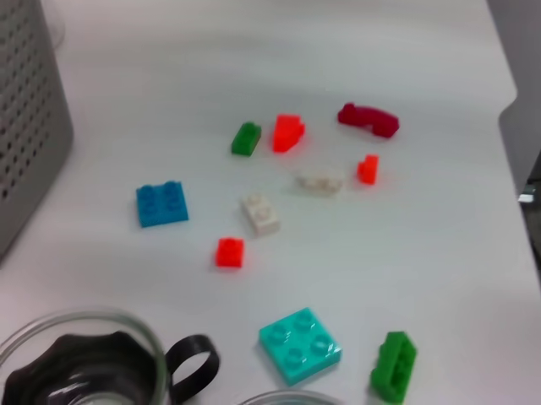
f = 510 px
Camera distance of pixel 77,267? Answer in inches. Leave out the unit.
12
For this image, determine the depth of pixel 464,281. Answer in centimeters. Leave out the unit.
31
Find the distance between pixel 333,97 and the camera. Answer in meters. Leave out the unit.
0.46
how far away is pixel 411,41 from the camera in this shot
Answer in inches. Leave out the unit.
21
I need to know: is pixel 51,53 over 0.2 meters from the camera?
Yes
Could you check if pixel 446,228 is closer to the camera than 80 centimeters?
Yes
